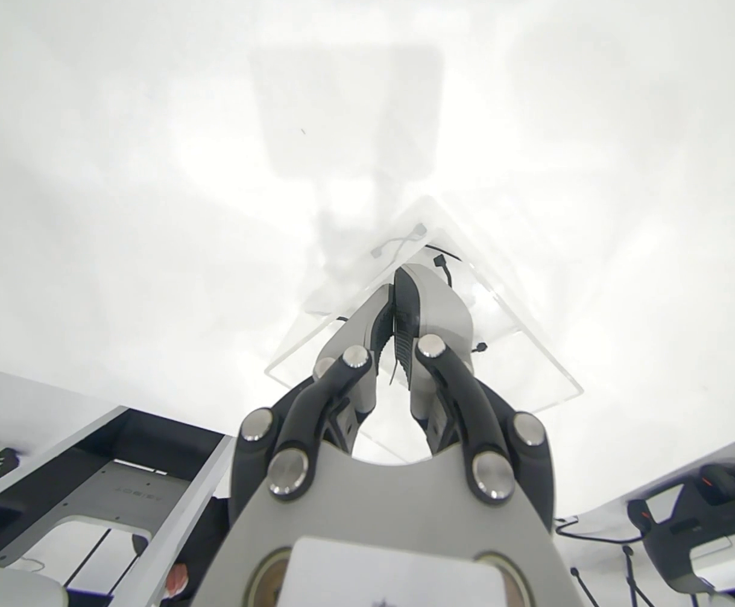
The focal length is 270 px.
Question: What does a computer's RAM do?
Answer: Holds data in use temporarily

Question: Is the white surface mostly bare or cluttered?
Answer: Mostly bare

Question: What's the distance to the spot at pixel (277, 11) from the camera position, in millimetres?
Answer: 83 mm.

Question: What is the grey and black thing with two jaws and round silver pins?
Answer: It is a robot gripper.

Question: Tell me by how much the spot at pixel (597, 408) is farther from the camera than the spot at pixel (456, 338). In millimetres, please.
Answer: 77 mm.

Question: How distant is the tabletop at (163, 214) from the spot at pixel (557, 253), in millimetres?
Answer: 186 mm.

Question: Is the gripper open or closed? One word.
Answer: Closed

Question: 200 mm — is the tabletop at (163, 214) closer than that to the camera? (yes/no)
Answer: Yes.

